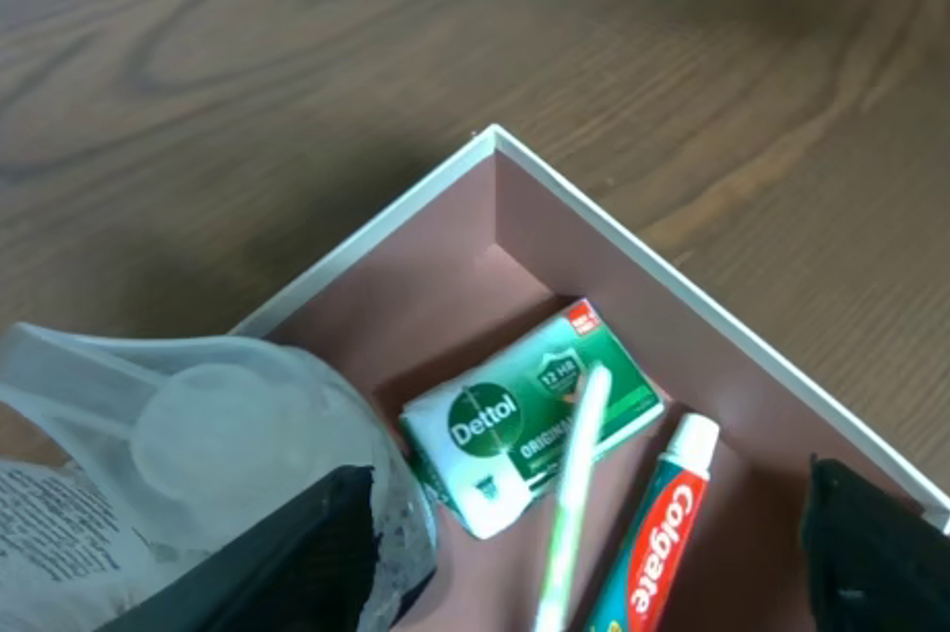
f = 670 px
Prompt: Do you need to move left to be aligned with the box near [494, 242]? Write 1 for yes and 0 for no.
Response: 1

Prompt: How far in the gripper's pointing direction does the toothbrush lie beyond the fingertips? Answer in mm.
Response: 111

Prompt: What is the depth value of the box near [494, 242]? Answer in mm.
Response: 312

